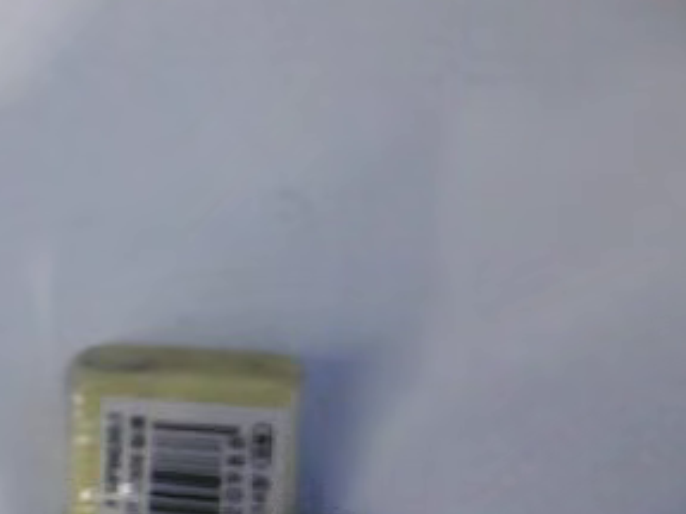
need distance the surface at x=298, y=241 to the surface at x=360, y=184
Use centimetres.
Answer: 0.8 centimetres
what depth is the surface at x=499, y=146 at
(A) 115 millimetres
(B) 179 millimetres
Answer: A
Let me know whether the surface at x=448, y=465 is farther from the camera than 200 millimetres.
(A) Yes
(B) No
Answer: B
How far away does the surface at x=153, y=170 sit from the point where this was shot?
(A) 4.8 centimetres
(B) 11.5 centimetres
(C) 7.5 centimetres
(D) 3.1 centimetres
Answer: B
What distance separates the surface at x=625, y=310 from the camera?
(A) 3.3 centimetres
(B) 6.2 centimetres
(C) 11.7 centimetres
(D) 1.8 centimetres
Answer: C
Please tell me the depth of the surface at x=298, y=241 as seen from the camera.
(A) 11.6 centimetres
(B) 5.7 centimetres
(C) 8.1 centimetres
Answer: A
